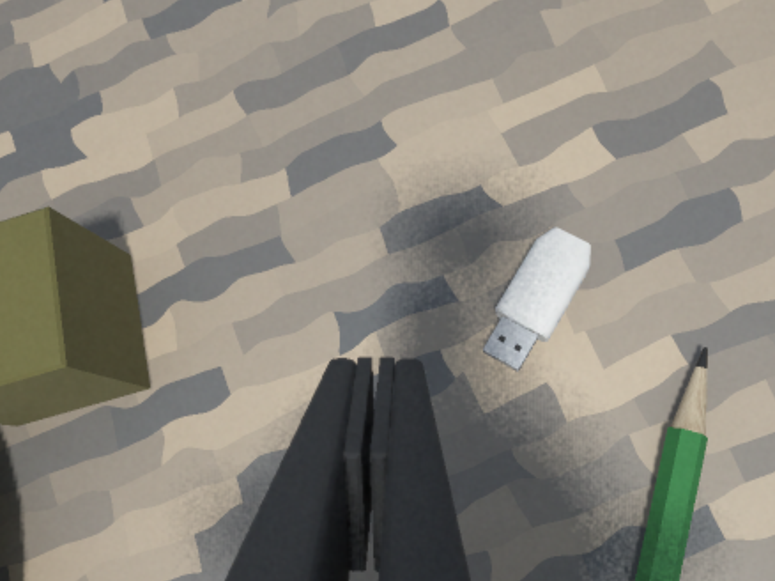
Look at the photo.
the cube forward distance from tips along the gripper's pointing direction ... 3 in
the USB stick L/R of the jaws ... Right
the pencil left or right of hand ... Right
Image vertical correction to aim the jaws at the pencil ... Down
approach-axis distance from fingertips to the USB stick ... 4 in
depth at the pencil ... 7 in
